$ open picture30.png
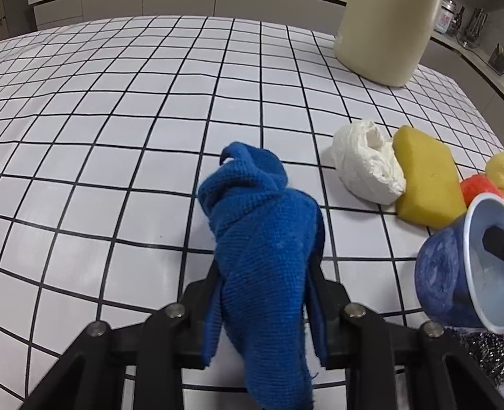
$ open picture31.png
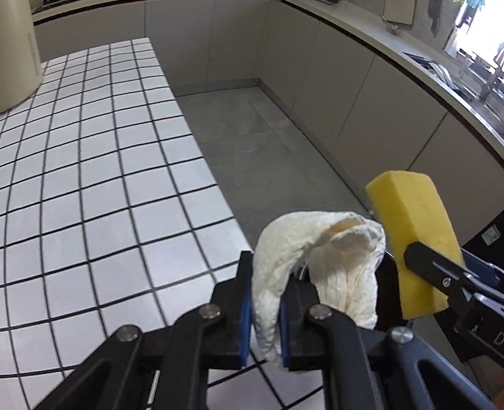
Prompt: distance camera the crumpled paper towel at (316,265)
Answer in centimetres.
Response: 9cm

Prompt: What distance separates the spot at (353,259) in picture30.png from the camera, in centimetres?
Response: 16cm

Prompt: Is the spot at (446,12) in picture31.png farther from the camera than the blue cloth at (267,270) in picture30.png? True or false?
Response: true

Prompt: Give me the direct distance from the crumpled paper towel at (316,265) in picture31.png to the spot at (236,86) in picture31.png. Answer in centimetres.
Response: 206cm

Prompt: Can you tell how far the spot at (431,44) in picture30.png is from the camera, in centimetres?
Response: 121cm

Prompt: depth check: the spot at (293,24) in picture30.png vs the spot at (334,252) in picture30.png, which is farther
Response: the spot at (293,24) in picture30.png

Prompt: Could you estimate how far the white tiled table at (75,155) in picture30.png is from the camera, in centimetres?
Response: 17cm

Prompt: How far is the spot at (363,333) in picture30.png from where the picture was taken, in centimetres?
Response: 7cm

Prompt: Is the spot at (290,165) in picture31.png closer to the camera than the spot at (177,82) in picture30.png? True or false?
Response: false

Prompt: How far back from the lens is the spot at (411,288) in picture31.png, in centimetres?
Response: 13cm

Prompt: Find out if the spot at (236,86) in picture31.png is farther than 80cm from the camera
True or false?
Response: true

